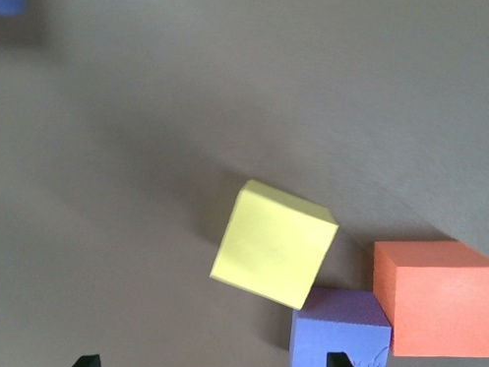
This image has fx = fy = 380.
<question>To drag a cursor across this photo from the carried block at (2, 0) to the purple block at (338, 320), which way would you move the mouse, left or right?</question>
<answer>right</answer>
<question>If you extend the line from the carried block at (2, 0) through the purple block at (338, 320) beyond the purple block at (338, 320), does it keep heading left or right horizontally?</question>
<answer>right</answer>
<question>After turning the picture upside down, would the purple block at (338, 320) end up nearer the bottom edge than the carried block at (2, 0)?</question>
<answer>no</answer>
